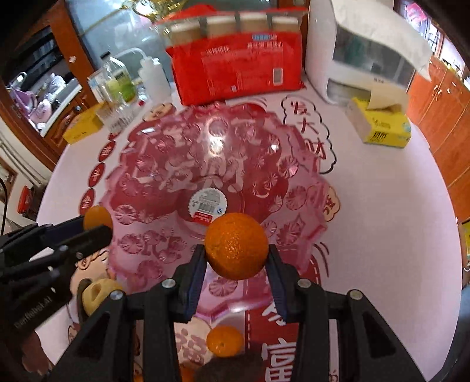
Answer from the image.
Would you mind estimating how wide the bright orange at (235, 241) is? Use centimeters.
3.9 cm
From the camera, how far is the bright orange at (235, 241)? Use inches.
4.0 in
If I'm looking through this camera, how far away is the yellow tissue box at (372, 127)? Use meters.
0.233 m
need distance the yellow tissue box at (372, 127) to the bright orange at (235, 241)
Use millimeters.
322 mm
